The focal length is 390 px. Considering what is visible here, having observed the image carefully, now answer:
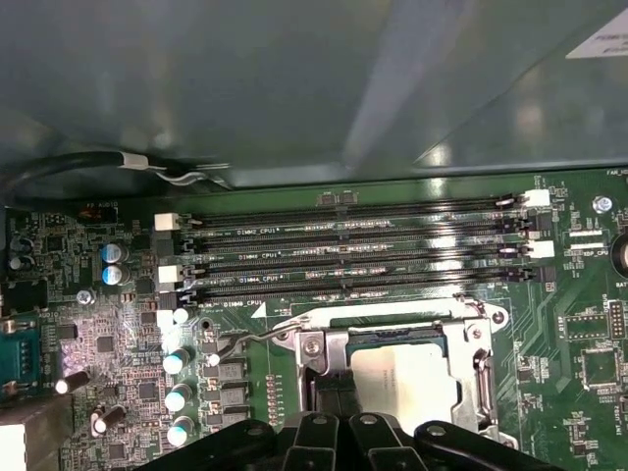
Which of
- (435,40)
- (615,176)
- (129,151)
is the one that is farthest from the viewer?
(615,176)

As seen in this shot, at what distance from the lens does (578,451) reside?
0.552ft

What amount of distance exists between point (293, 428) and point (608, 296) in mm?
155

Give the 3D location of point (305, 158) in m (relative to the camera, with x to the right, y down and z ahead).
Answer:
(-0.002, -0.029, 0.141)

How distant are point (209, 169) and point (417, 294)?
0.100 m

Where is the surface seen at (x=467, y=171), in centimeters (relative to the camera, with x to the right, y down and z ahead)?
(6.6, -2.9, 16.5)

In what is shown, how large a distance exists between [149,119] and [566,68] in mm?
91

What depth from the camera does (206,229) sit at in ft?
0.538

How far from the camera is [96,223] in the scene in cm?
16.5

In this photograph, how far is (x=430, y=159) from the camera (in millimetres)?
145

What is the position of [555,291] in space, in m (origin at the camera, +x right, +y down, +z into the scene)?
(0.108, 0.023, 0.171)

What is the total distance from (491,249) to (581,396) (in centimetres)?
7.7

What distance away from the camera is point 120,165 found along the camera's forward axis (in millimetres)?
119

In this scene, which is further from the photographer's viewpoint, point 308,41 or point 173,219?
point 173,219

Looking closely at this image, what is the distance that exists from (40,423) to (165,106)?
0.132m

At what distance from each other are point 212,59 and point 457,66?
0.148 feet

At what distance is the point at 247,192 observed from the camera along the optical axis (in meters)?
0.167

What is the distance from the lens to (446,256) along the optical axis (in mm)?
168

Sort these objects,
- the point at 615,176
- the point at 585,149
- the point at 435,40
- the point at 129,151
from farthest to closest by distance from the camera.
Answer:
1. the point at 615,176
2. the point at 585,149
3. the point at 129,151
4. the point at 435,40

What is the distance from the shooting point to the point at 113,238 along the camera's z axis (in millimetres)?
166

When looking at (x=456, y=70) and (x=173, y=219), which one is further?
(x=173, y=219)

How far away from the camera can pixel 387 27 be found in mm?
60
